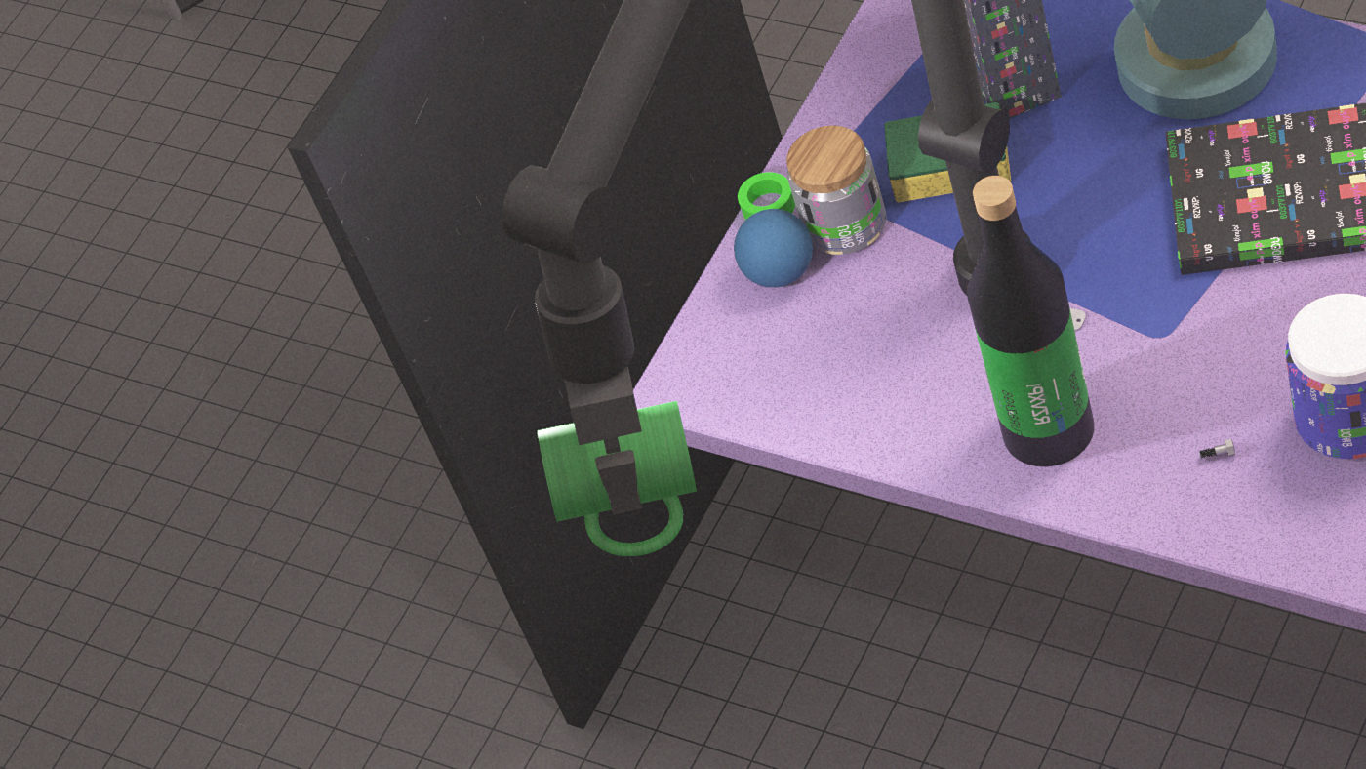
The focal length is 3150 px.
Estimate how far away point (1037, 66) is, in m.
2.785
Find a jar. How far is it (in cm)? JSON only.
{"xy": [835, 189], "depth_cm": 270.0}
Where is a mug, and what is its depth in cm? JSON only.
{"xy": [653, 474], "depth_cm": 222.6}
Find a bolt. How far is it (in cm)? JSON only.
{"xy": [1219, 450], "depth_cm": 253.6}
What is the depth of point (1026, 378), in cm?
248.6
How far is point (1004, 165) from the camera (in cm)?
275.4
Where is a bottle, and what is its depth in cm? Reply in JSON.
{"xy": [1026, 337], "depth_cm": 244.6}
